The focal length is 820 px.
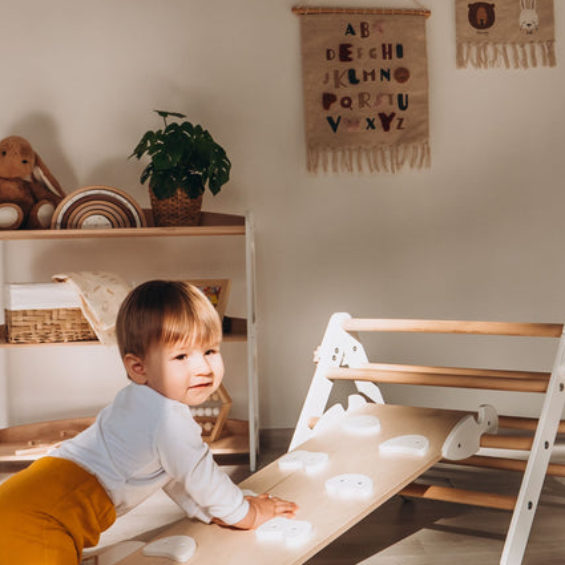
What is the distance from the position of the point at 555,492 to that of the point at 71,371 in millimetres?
1653

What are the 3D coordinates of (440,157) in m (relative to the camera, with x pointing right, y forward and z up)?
(0.57, 2.97, 0.45)

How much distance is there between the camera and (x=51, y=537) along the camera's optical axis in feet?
4.76

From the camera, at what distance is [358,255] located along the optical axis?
296cm

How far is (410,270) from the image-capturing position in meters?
2.97

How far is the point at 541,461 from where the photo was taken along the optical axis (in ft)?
5.85

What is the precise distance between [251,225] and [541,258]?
42.7 inches

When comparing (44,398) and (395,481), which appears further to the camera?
(44,398)

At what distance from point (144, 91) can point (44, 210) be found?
566mm

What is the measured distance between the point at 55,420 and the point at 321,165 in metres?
1.29

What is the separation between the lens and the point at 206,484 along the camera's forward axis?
1604 mm

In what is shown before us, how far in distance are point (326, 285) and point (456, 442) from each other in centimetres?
113

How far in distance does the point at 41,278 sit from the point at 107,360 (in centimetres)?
37

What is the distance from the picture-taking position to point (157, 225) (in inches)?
107

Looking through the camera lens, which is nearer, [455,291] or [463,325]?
[463,325]

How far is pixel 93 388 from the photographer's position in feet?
9.62

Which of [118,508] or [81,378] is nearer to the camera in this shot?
[118,508]

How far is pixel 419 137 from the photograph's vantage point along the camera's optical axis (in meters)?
2.95

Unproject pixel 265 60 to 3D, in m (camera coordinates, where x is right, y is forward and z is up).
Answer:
(-0.06, 2.93, 0.79)

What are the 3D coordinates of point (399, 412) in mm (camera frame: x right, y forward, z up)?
(310, 2181, -344)

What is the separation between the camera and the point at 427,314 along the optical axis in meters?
2.98
